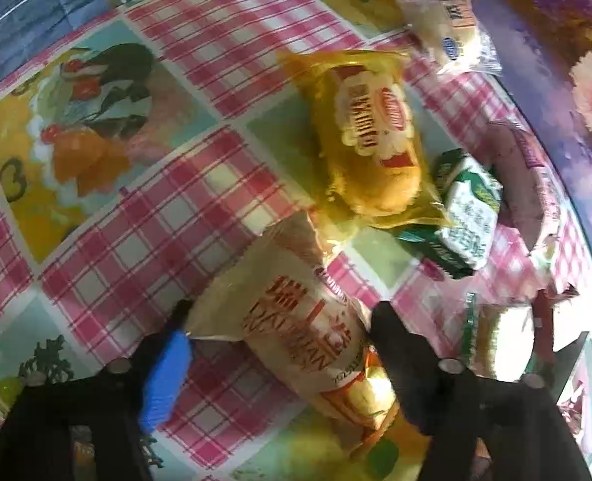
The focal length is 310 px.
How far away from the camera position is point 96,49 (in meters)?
0.129

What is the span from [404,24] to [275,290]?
25.3 centimetres

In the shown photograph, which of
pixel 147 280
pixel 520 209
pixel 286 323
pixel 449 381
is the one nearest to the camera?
pixel 449 381

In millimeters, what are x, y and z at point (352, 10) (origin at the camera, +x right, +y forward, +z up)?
(48, 191, 184)

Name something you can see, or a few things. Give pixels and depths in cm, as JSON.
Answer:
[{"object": "beige cake pack", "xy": [308, 323], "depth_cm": 10.1}]

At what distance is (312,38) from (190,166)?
123mm

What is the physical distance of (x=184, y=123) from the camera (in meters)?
0.137

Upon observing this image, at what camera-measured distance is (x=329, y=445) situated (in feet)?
0.420

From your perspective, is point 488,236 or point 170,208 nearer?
point 170,208

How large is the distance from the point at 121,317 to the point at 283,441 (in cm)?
9.4

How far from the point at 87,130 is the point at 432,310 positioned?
0.210m

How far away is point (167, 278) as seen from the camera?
12.3 centimetres

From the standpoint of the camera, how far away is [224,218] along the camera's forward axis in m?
0.135

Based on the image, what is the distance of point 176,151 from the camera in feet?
0.439

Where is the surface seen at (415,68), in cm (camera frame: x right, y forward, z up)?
(9.3, 19.4, 13.0)

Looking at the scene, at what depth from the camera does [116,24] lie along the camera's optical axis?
13.5 cm

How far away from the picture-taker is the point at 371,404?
4.12 inches

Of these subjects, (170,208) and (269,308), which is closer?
(269,308)
